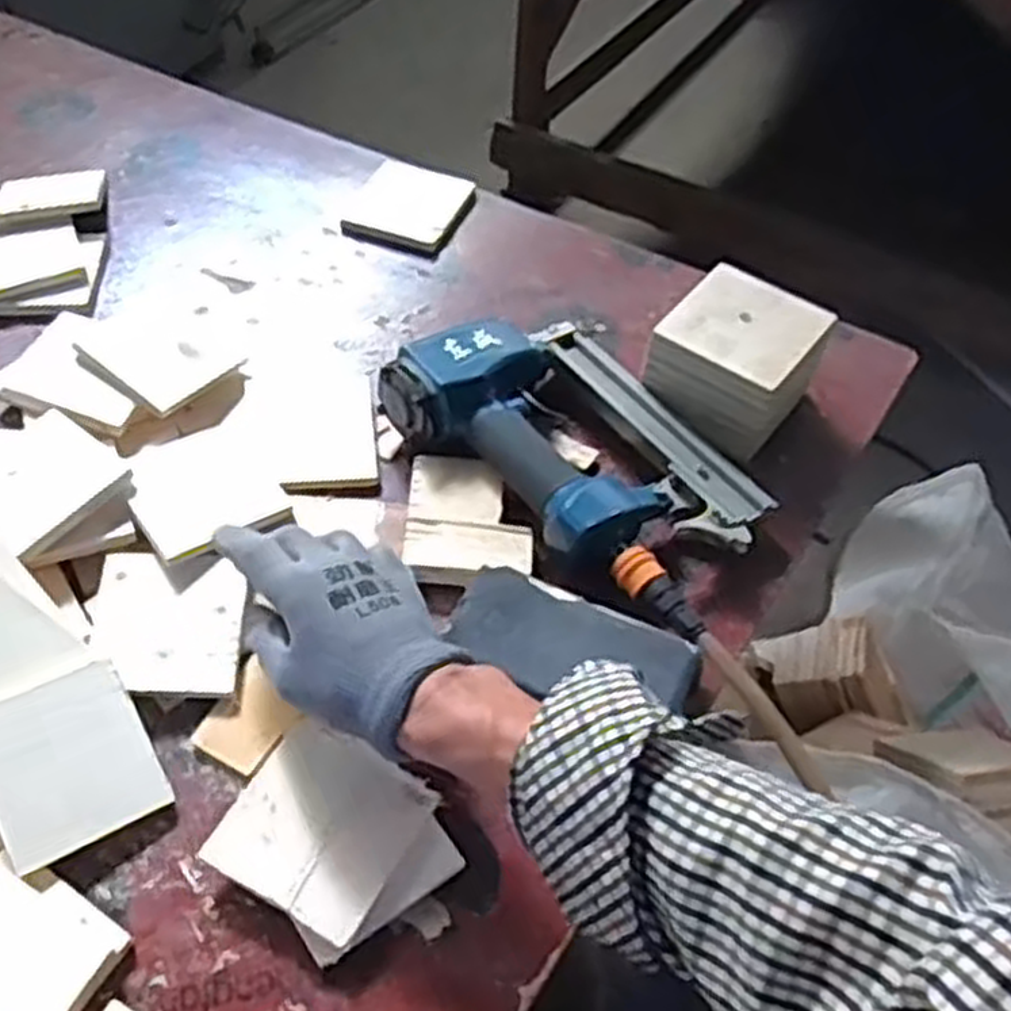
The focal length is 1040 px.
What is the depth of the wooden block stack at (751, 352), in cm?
70.9
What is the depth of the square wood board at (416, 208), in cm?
89.8
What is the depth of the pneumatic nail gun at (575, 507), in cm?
68.4
